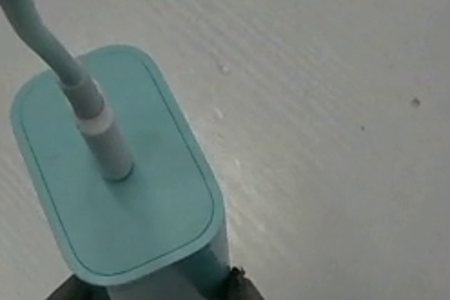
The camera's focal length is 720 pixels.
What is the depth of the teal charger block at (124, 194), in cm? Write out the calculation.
Physical size ≈ 2.9 cm
Edge pixels: (52, 226), (205, 160)
Size in the image = √((205 − 52)² + (226 − 160)²) = 167 px
Distance = focal length × physical size / size in the image = 720 × 2.9 / 167 = 12.5 cm
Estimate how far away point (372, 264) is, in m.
0.261
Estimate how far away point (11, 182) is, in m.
0.277
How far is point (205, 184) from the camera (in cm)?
12.5
